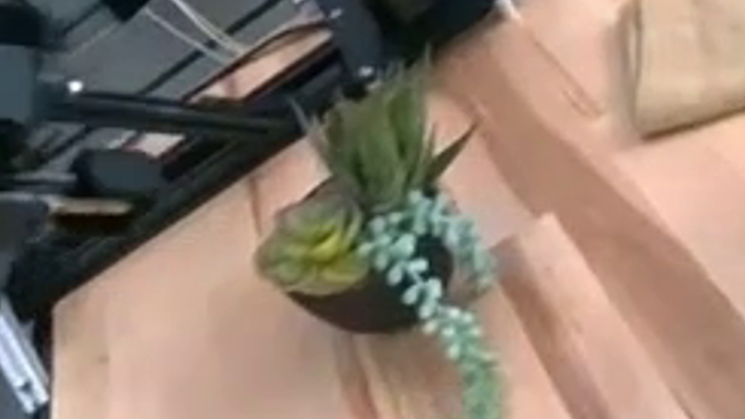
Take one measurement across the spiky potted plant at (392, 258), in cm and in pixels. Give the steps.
Actual size ≈ 10.9 cm
Endpoints: (276, 283), (481, 240)
Size in pixels = √((481 - 276)² + (283 - 240)²) = 209 px
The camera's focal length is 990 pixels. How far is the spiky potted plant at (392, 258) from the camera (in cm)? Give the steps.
Distance = focal length · actual size / size in pixels = 990 · 10.9 / 209 = 51.6 cm
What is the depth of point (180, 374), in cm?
63.9
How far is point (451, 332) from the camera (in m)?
0.501
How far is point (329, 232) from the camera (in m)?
0.511
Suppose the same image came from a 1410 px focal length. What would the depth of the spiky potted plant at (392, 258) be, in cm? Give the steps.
Distance = focal length · actual size / size in pixels = 1410 · 10.9 / 209 = 73.5 cm
